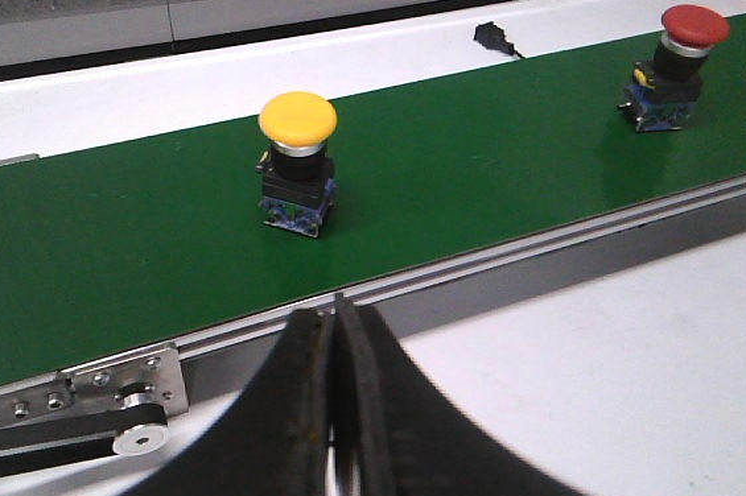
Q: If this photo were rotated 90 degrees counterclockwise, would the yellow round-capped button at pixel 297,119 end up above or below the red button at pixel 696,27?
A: below
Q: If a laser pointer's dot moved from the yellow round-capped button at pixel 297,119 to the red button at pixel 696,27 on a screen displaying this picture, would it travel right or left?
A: right
